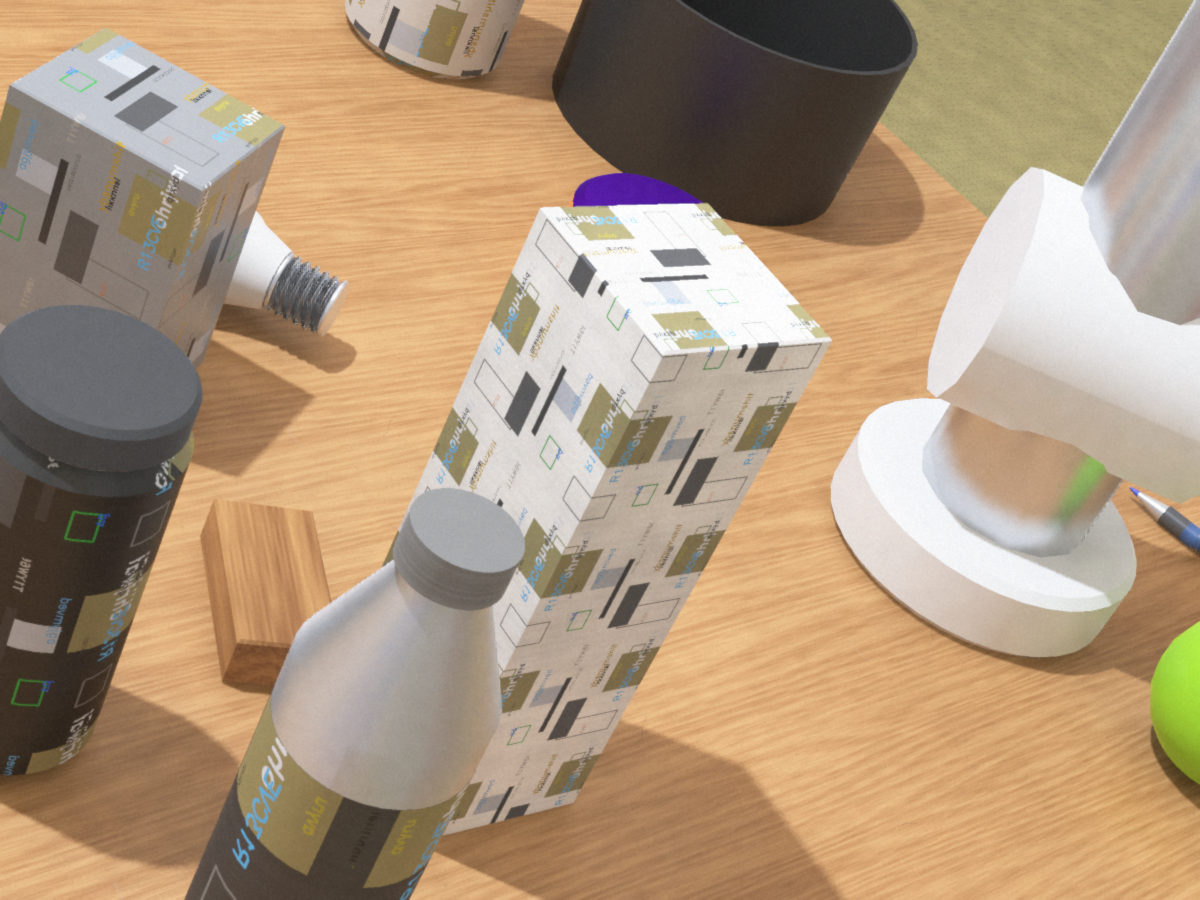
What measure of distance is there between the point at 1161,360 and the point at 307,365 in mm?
334

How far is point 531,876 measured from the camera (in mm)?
694

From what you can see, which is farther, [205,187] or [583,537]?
[205,187]

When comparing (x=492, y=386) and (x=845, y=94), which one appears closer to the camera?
(x=492, y=386)

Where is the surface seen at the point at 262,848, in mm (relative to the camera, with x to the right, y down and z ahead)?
(-89, 105, 563)

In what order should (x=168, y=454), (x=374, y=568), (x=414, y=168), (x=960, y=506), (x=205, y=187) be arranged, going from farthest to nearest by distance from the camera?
(x=414, y=168), (x=960, y=506), (x=374, y=568), (x=205, y=187), (x=168, y=454)

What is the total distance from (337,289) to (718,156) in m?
0.29

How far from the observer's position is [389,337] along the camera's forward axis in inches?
35.30

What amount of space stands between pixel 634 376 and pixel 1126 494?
514 millimetres

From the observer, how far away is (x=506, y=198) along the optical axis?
1023 millimetres

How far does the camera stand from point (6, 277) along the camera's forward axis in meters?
0.76

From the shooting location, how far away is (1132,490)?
3.370 feet

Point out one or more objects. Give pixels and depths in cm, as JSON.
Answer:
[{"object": "box", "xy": [611, 463], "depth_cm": 59.5}]

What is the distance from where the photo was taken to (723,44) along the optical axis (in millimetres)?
1034

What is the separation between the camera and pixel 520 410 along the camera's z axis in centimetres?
62.3

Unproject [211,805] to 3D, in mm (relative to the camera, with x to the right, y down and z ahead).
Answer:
(-120, 110, 665)

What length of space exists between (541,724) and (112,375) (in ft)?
0.60

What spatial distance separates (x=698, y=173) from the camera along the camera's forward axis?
1.07 meters
